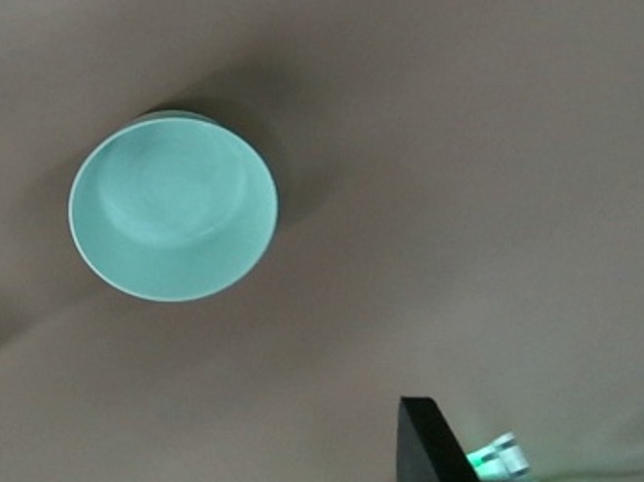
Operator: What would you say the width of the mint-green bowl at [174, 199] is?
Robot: around 121 millimetres
